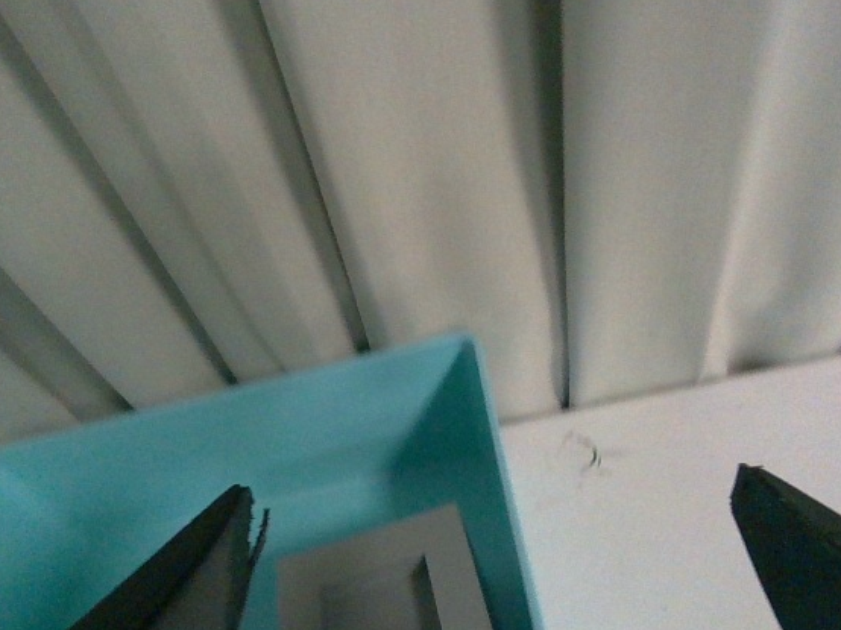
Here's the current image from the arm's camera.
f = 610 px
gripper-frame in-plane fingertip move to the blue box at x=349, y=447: Left by 54 mm, down by 178 mm.
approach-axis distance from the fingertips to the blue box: 233 mm.
